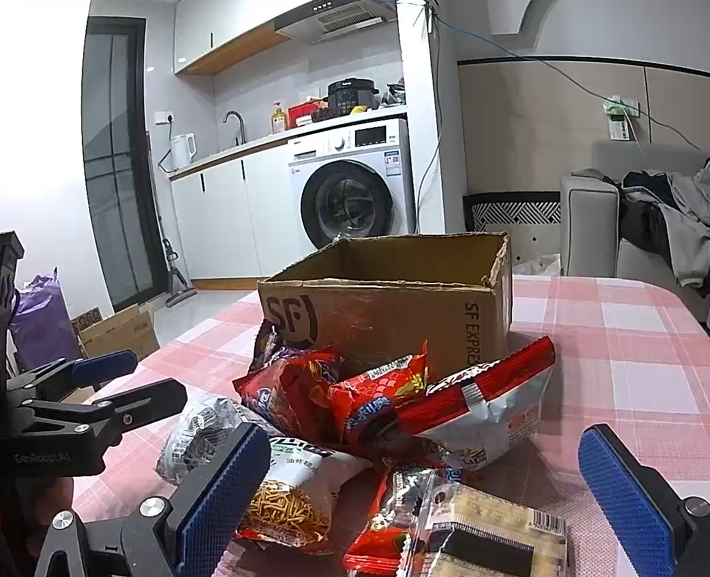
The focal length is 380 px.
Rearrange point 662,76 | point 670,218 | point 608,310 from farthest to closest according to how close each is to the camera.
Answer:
point 662,76, point 670,218, point 608,310

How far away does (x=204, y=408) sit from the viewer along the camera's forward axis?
220 millimetres

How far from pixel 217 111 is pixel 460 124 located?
2.04 metres

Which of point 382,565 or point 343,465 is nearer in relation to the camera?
point 382,565

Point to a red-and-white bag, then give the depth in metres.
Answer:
(481,407), 0.187 metres

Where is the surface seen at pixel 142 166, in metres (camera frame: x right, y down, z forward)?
(-1.694, -0.963, 2.482)

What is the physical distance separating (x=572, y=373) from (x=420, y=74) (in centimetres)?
178.7

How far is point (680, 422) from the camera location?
205mm

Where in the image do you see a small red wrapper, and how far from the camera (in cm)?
(377, 548), 17.2 cm

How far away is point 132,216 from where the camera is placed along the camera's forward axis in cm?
248.6

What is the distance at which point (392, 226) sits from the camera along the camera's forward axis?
6.245 ft

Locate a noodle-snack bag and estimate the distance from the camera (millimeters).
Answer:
(291,500), 176 millimeters

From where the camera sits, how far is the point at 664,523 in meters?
0.04

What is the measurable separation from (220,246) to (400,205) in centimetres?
145.7

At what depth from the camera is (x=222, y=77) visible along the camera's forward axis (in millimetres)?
2700

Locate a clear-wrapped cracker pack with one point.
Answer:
(492, 560)

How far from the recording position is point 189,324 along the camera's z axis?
7.346ft

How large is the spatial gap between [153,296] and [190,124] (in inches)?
55.41

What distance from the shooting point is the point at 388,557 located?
0.553 ft

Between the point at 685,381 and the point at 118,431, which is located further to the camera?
the point at 685,381

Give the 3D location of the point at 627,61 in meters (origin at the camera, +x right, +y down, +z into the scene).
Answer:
(1.477, -1.403, 1.453)
